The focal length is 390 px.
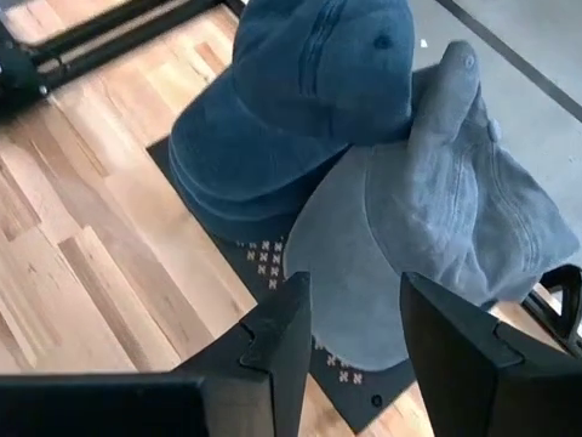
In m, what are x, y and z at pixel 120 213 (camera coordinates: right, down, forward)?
(-0.225, -0.007, 0.541)

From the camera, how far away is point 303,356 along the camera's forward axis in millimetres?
90

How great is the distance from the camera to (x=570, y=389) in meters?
0.041

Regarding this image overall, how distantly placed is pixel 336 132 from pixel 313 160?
2.9 centimetres

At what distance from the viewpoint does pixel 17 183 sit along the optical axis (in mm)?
559

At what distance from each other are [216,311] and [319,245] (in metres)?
0.255

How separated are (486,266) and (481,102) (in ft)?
0.361

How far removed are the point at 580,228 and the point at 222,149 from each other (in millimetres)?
1561

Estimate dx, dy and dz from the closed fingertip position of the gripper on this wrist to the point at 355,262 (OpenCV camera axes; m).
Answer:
(0.025, 0.011, 0.159)

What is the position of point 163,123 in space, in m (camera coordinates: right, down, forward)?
(-0.186, -0.140, 0.594)

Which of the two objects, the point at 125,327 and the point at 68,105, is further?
the point at 68,105

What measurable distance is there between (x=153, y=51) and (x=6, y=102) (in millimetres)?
216

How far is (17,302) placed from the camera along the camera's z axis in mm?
499

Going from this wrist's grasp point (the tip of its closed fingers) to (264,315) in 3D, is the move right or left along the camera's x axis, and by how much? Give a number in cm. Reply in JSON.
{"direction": "left", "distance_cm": 2.5}

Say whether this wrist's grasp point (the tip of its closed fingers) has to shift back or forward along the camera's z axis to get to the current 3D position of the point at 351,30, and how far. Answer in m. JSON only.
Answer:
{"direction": "forward", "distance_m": 0.110}

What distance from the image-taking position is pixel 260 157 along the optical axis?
1.032 ft

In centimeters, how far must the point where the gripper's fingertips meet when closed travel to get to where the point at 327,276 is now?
16.9

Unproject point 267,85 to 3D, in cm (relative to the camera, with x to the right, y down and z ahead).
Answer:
(-1.5, -9.0, 26.8)

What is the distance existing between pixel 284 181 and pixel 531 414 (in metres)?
0.267

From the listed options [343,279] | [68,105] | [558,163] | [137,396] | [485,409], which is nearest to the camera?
[137,396]

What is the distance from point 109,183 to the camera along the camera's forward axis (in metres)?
0.558

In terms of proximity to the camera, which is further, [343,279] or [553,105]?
[553,105]

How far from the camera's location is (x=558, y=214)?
26.5 cm

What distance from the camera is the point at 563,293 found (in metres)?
0.478

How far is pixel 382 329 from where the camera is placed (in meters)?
0.274

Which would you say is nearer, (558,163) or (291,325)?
(291,325)

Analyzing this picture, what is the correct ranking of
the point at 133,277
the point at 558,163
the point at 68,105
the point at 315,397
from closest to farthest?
the point at 315,397 → the point at 133,277 → the point at 68,105 → the point at 558,163
